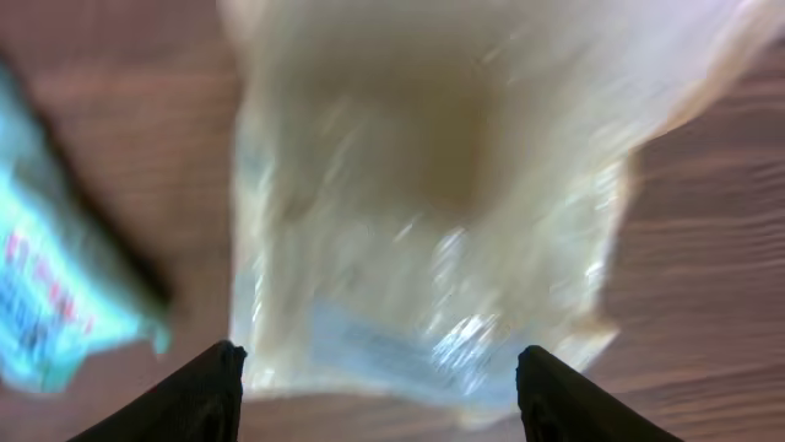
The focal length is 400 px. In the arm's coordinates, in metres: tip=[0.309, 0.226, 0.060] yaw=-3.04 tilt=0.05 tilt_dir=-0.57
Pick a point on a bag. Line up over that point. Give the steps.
Bag: pixel (448, 117)
Where the gripper would land: (397, 242)
Error right in the image ≈ 0.017 m
Error up in the image ≈ 0.049 m
Image right, in the arm's axes = (cos(yaw), sin(yaw)) = (cos(-3.04), sin(-3.04)) = (-0.995, -0.101)
Image up, in the arm's axes = (-sin(yaw), cos(yaw)) = (0.101, -0.995)
Move = error right × image right + error up × image up = 0.017 × (-0.995, -0.101) + 0.049 × (0.101, -0.995) = (-0.012, -0.050) m
New position = tip + move = (0.309, 0.226) + (-0.012, -0.050) = (0.297, 0.176) m
Length of the move = √((-0.012)² + (-0.050)²) = 0.051 m
Lined up before moving (within 0.02 m)? 0.051 ≥ 0.02, so no
